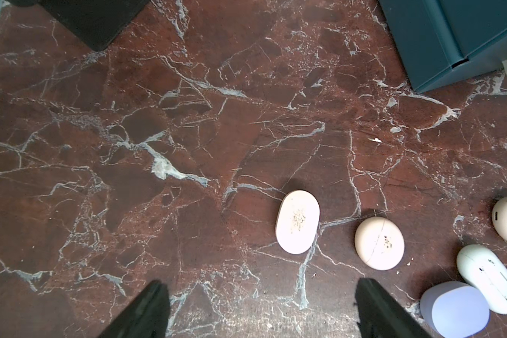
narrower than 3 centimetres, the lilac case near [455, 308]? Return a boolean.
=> False
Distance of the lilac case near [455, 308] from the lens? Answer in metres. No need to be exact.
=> Approximately 0.25 metres
